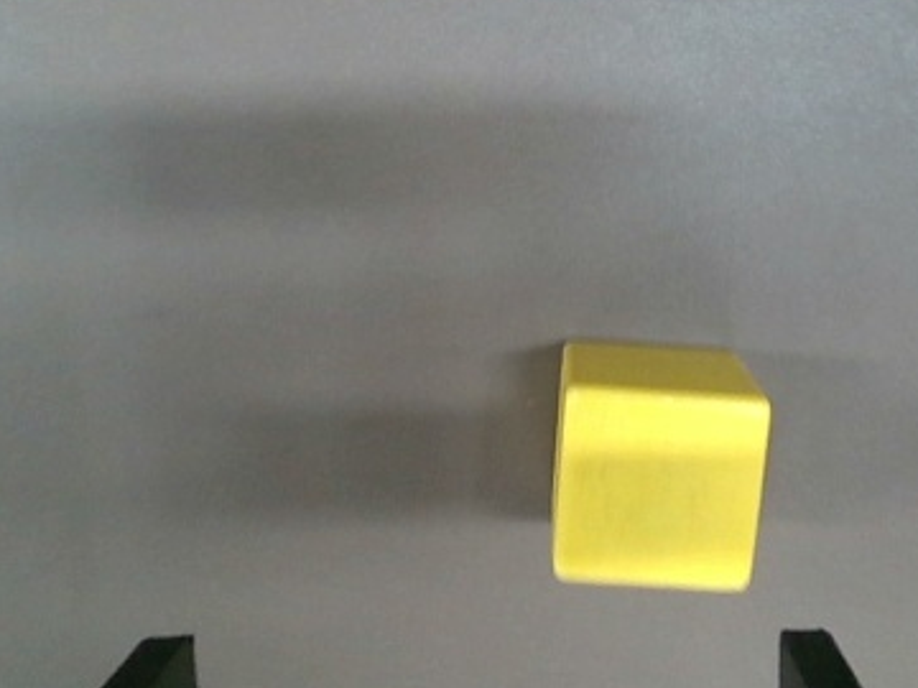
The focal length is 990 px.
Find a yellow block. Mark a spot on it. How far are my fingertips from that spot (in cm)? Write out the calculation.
Where the fingertips would meet: at (489, 650), depth ≈ 16.4 cm
Yellow block: at (664, 426), depth ≈ 23.5 cm
Ahead = object depth − fingertip depth = 23.5 − 16.4 = 7.1 cm
Right of the fingertips ≈ 3.7 cm
Down from the fingertips ≈ -2.8 cm
Total distance = √(ahead² + right² + down²) = √(7.1² + 3.7² + (-2.8)²) = 8.5 cm
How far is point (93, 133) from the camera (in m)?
0.272
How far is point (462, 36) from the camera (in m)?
0.266
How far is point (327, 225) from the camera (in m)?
0.276
